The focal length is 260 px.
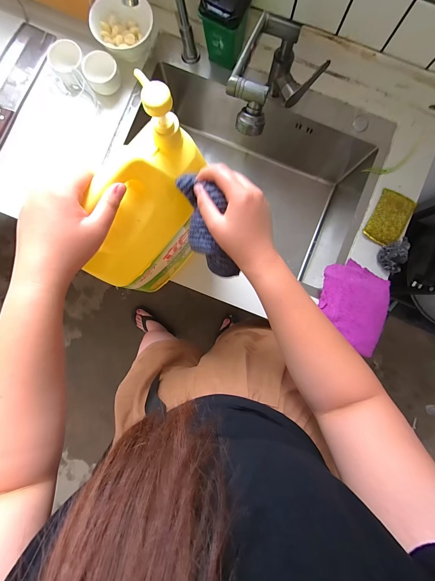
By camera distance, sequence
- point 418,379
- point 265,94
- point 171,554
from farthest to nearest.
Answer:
1. point 418,379
2. point 265,94
3. point 171,554

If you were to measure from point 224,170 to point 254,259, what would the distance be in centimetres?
10.4

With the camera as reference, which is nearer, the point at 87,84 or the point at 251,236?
the point at 251,236

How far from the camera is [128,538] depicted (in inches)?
5.61

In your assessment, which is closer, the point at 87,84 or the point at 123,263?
the point at 123,263

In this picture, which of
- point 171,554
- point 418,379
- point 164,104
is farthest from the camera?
point 418,379

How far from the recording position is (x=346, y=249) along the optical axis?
57.8 cm

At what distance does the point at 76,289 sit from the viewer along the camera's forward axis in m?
1.250

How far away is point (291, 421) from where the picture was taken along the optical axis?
14.00 inches

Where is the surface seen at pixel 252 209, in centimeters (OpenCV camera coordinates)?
(3.9, -8.9, 28.5)

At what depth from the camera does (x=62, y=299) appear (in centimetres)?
25.2

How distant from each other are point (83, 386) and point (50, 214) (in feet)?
4.042

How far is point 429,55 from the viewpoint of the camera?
490 mm

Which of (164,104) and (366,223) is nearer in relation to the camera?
(164,104)

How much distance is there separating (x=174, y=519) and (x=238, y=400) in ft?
0.709

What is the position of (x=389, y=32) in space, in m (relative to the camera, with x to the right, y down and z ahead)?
(0.322, -0.481, 0.482)

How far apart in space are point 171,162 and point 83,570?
352 millimetres

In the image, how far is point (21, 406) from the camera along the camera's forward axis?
9.49 inches

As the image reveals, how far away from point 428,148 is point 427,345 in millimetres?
979

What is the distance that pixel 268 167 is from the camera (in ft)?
2.861

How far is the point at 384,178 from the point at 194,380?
58.8cm

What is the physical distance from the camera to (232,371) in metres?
0.407

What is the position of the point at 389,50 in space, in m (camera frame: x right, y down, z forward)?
(0.339, -0.472, 0.508)
